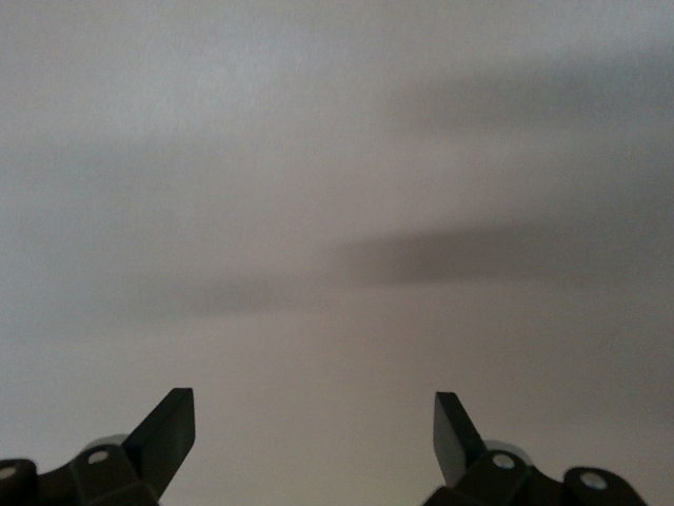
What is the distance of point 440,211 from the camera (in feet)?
0.865

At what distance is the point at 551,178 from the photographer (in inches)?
9.80

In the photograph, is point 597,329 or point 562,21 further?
point 597,329

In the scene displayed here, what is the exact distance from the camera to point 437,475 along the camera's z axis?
35.2cm

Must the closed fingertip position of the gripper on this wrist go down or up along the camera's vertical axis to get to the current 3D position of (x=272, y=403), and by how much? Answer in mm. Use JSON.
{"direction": "down", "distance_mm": 60}

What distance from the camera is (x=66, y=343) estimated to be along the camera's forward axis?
0.342 m

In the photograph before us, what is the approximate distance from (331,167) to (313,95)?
0.144 ft

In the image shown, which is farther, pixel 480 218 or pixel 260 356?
pixel 260 356

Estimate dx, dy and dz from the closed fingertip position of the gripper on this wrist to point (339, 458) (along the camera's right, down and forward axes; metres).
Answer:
(0.010, 0.114, 0.193)

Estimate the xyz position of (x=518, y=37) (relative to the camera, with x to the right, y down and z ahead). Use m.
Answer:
(0.098, -0.121, 0.222)

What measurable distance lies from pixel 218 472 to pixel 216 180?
0.278m

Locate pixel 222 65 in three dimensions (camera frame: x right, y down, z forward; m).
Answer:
(-0.071, -0.116, 0.245)

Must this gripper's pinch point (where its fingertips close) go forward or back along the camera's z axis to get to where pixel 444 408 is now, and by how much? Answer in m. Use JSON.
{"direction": "back", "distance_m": 0.028}

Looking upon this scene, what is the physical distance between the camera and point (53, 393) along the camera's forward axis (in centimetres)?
36.6

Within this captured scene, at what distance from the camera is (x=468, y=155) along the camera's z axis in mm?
249

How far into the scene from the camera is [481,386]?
12.28 inches

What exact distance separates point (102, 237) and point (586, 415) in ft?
1.279

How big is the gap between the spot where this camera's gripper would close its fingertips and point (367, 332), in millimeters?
144

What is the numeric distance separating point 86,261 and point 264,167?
0.535ft

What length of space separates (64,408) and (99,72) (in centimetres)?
29.9

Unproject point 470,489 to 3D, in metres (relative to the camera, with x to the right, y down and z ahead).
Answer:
(0.028, 0.051, 0.089)

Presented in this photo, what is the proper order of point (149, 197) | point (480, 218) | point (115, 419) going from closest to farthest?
point (480, 218)
point (149, 197)
point (115, 419)

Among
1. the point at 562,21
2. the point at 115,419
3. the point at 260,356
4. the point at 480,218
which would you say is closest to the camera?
the point at 562,21

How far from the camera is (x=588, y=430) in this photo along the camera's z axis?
1.039 feet

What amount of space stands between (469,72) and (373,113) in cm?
5.8

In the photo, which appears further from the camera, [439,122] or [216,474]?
[216,474]

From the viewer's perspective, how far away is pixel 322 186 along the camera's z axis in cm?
26.6
